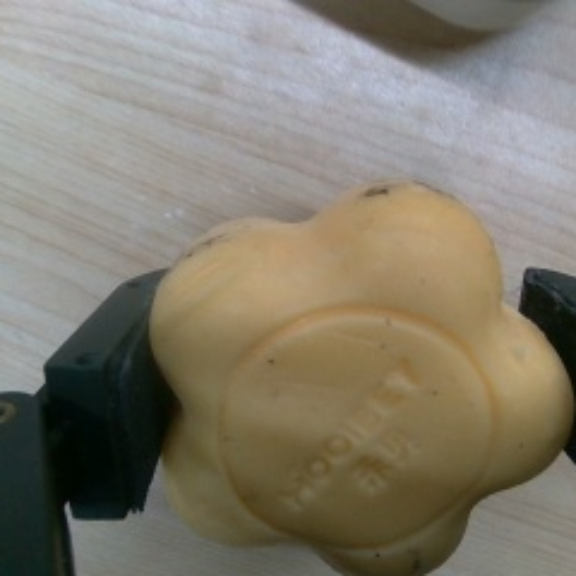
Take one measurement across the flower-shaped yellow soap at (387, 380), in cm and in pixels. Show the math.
True size ≈ 5.7 cm
Edges: (166, 440), (544, 339)
Size in pixels = √((544 - 166)² + (440 - 339)²) = 391 px
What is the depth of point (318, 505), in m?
0.067
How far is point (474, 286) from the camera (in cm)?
6.4
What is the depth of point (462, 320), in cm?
6.4
